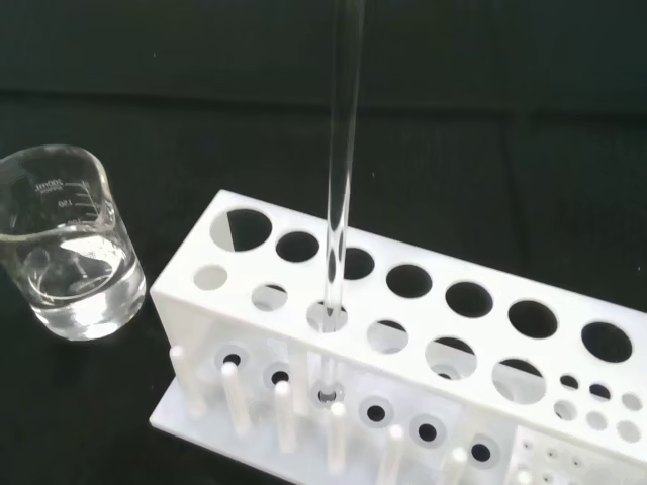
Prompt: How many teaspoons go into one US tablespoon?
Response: There are three teaspoons in one US tablespoon.

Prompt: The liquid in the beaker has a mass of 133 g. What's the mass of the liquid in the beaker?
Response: 133 g

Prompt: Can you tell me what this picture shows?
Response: A white rack with round holes stands on a dark surface with a clear glass tube or rod upright in it, next to a glass beaker holding some clear liquid.

Prompt: Tell which is farther away: the spot at (285,301) or the spot at (318,141).
Response: The spot at (318,141).

Prompt: Range to the spot at (65,391)?
Response: 346 millimeters.

Prompt: I'd like to know which is nearer the camera: the spot at (489,170) or the spot at (318,286).
Response: The spot at (318,286).

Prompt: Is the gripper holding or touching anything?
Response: No gripper is visible, so I can't tell

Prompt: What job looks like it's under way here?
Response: It looks like a clear glass tube or rod is being put into or taken out of a rack.

Prompt: Estimate the camera's range to the rod at (343,163).
Response: 214 millimeters.

